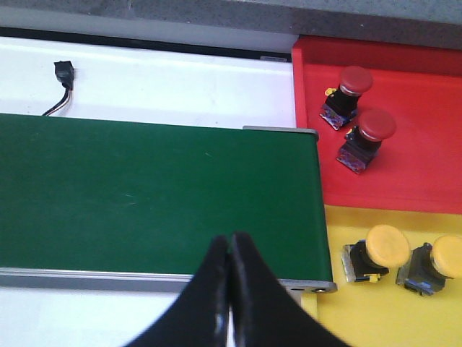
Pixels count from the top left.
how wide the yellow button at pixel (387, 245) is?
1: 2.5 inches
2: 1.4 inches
2
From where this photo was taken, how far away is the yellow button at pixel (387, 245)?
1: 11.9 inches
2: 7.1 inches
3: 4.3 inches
1
